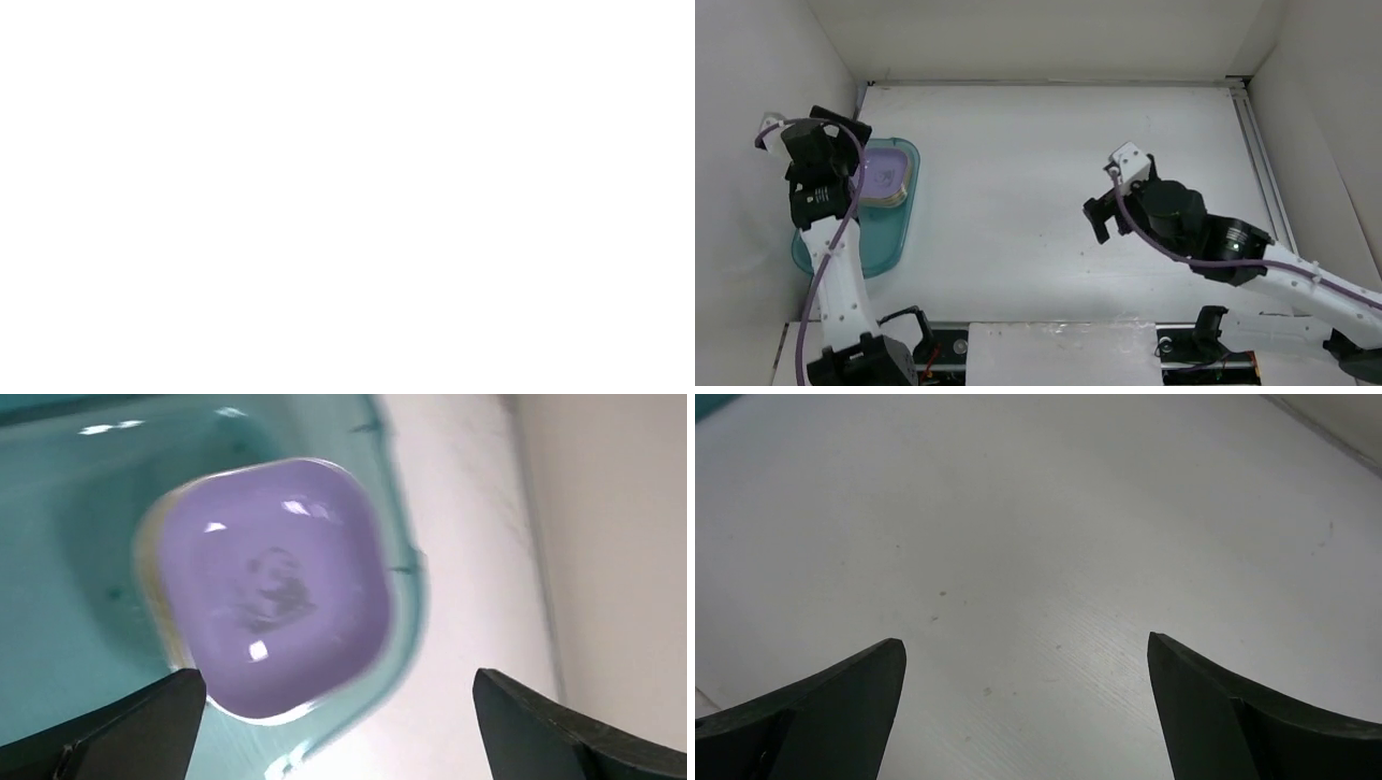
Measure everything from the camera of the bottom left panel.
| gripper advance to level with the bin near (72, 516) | 13.6 cm |
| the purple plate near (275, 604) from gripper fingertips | 16.8 cm |
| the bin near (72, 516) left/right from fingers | Left by 15.9 cm |
